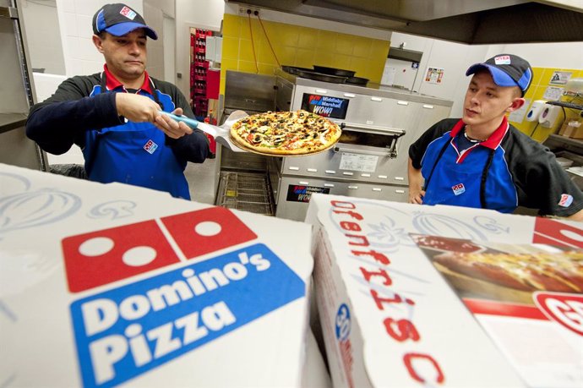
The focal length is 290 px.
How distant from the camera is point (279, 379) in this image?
28 cm

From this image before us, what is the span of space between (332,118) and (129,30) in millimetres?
1269

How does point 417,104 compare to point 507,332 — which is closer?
point 507,332

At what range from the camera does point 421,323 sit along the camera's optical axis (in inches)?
13.8

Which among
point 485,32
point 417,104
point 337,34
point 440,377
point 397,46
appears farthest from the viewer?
point 397,46

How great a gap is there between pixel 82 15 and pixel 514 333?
373 cm

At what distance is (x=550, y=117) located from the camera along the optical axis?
315 centimetres

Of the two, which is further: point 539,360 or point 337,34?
point 337,34

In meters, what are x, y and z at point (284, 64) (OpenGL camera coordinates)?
(-0.07, 1.22, -2.72)

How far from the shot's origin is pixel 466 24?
5.91 ft

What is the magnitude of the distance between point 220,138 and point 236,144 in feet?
0.22

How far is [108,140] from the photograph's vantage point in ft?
4.06

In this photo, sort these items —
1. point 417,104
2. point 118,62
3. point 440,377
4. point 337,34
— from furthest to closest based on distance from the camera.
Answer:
1. point 337,34
2. point 417,104
3. point 118,62
4. point 440,377

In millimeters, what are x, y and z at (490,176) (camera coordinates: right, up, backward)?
(894, 80, -1297)

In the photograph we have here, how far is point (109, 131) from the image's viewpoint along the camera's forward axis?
1237 millimetres

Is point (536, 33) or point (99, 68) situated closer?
point (536, 33)

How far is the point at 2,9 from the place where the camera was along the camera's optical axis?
1464mm

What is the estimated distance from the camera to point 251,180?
2803 mm

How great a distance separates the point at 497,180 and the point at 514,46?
12.6 feet

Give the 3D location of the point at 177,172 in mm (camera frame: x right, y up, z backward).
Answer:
(-549, 101, -1384)

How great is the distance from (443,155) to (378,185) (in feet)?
2.65

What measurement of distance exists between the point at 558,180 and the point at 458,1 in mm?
867

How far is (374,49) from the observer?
9.14ft
